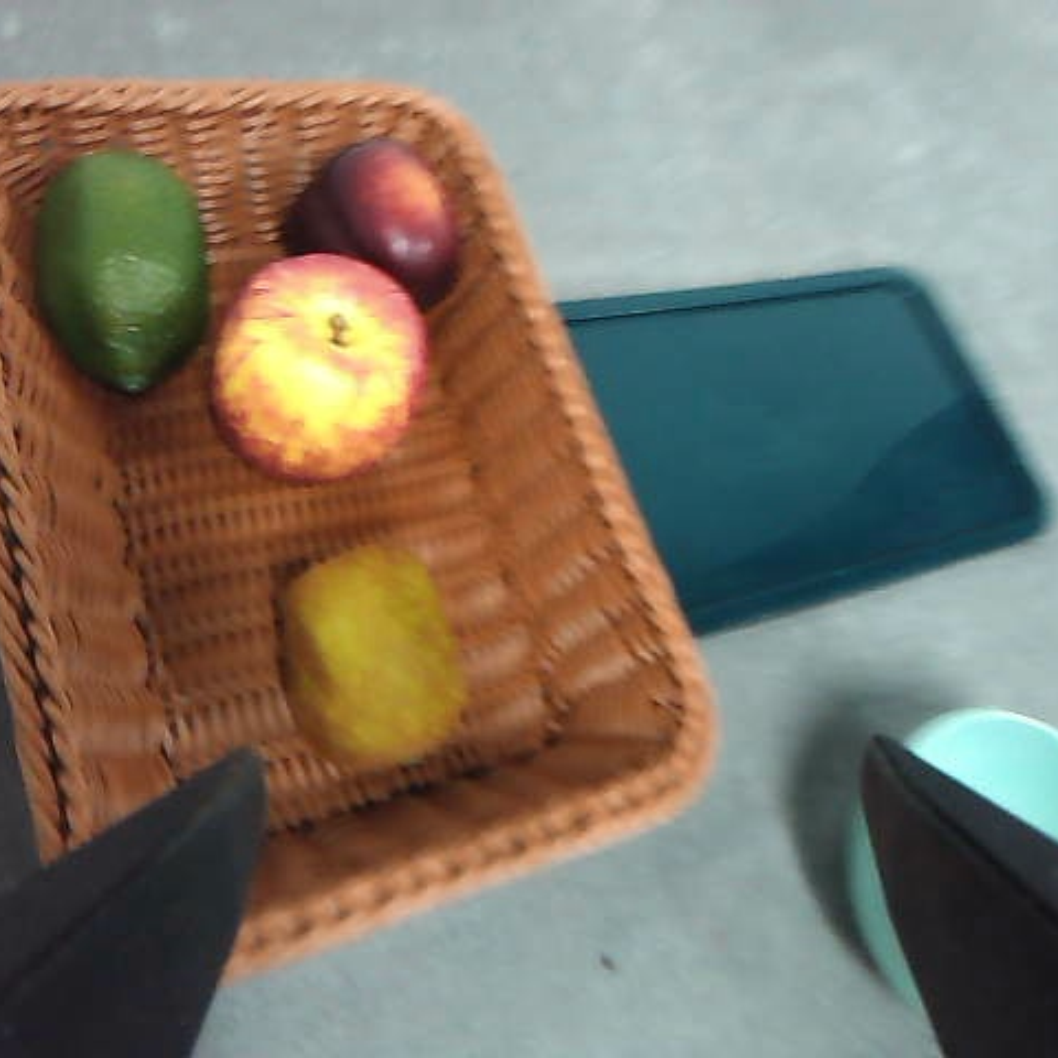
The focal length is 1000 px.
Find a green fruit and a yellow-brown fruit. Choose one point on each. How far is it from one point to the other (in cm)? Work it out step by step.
Green fruit: at (122, 265), depth ≈ 32.1 cm
Yellow-brown fruit: at (369, 653), depth ≈ 30.0 cm
Gap in the image plane ≈ 14.7 cm
Depth gap = 32.1 − 30.0 = 2.1 cm
Straight-line distance = √(gap in the image plane² + depth gap²) = √(14.7² + 2.1²) = 14.8 cm
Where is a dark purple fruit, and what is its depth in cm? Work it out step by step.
Location: (382, 210)
Edge pixels: (311, 182), (461, 242)
Size in pixels = √((461 − 311)² + (242 − 182)²) = 162 px
Physical size ≈ 5.7 cm
Distance from the camera = focal length × physical size ÷ size in pixels = 1000 × 5.7 ÷ 162 = 35.2 cm
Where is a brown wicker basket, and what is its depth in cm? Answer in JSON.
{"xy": [620, 578], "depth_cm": 34.4}
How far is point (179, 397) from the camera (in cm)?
36.4
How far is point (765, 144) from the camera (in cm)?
56.0
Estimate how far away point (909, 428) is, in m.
0.499
